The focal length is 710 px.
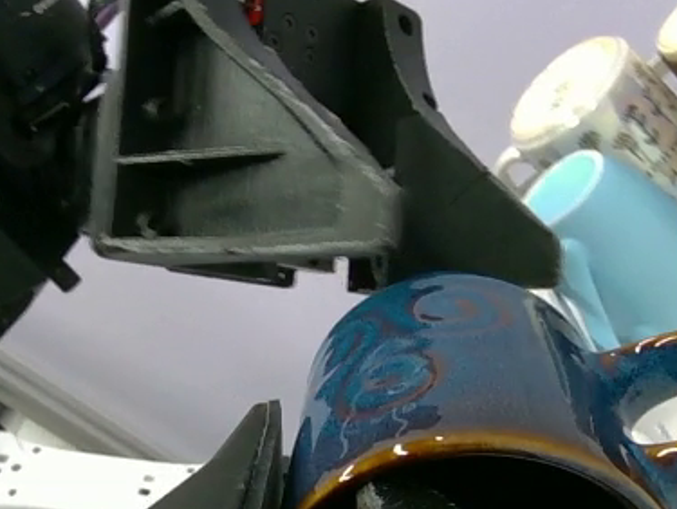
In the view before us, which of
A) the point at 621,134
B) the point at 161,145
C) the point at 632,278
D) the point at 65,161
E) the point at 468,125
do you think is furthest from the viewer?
the point at 468,125

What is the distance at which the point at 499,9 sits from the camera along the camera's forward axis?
0.58m

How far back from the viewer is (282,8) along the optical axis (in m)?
0.21

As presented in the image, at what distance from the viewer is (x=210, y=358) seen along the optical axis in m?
0.73

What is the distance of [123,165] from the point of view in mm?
170

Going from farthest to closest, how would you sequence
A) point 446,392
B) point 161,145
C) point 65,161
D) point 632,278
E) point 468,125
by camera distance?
point 468,125 > point 632,278 > point 65,161 > point 161,145 > point 446,392

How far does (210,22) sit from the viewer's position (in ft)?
0.53

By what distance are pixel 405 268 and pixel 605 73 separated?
0.824 ft

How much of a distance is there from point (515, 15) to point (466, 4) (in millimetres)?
40

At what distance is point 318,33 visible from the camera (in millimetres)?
223

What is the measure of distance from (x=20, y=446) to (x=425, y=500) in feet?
1.38

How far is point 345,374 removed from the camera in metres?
0.12

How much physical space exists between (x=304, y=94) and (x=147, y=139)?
4.5 cm

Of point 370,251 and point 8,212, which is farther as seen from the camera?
point 8,212

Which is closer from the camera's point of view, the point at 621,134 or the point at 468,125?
the point at 621,134

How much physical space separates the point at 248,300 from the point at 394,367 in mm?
593

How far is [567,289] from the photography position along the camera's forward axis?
1.234ft

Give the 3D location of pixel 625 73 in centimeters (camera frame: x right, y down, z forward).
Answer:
(15.9, -9.9, 40.8)

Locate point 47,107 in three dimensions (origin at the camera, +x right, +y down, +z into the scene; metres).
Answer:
(-0.111, -0.056, 0.273)

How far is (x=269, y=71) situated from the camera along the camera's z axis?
0.508ft

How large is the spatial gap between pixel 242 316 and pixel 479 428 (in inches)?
24.56

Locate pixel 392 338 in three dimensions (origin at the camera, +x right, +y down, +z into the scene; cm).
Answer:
(0.9, 1.5, 12.4)

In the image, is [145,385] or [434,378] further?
[145,385]
